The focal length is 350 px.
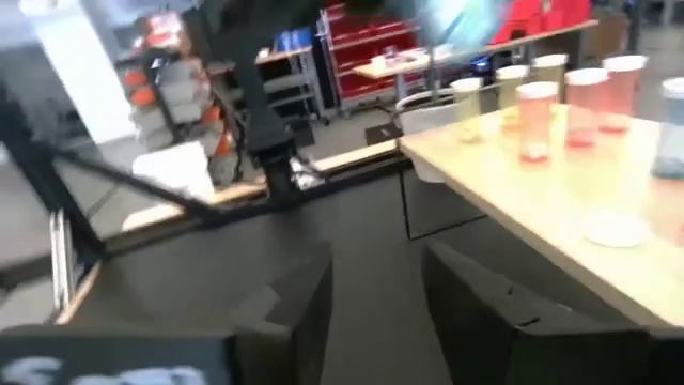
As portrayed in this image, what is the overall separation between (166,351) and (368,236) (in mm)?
483

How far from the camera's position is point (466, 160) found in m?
0.327

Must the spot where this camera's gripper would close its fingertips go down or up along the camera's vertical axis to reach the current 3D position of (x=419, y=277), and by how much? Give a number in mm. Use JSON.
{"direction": "down", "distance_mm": 80}

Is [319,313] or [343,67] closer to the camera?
[319,313]

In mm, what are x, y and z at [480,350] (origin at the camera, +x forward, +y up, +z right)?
(69, -31, 28)

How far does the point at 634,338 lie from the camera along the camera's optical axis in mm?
36

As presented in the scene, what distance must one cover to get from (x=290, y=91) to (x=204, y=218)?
3.766 meters

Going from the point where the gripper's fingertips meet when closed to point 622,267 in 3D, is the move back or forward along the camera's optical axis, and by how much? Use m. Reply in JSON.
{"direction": "forward", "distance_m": 0.068}

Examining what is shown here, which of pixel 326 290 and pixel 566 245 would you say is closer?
pixel 326 290

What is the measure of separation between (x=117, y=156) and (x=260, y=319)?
4.733 meters

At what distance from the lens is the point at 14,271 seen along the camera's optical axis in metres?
0.623

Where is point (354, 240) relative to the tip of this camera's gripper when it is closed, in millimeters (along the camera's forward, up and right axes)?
(405, -49, 5)

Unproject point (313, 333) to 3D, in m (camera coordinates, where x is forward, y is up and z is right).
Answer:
(0.073, -0.029, -0.006)

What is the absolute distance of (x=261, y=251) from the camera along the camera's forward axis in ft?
1.762

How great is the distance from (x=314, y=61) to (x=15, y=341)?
434.7 centimetres

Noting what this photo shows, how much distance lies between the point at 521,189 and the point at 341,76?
4.156 metres

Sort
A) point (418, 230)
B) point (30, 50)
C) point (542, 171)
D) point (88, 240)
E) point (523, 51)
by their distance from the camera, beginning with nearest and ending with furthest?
point (542, 171)
point (418, 230)
point (88, 240)
point (523, 51)
point (30, 50)

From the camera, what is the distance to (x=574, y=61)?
2.977 meters

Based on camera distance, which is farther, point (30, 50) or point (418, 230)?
point (30, 50)

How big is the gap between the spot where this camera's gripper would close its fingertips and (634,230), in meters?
0.182

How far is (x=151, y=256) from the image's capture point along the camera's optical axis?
60.0cm

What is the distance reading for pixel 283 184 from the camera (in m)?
0.663

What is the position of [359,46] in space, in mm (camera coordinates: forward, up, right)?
(4065, 1746, 190)

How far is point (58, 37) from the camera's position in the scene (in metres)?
3.767

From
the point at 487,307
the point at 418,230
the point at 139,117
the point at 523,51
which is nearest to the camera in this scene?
the point at 487,307

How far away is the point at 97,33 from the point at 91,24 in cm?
10.2

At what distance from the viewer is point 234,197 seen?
71.6 cm
